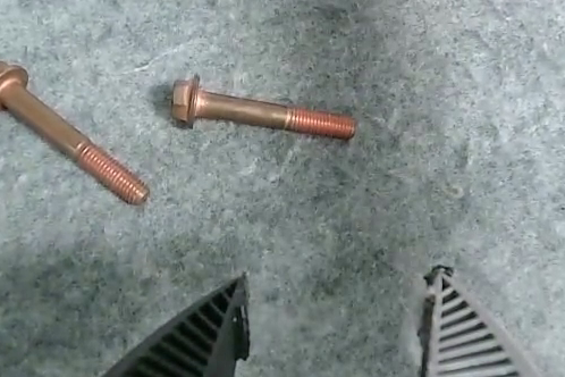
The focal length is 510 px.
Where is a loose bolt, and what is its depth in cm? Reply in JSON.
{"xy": [258, 115], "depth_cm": 20.6}
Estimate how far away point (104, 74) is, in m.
0.212
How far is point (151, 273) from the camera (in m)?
0.189
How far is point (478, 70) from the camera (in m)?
0.234
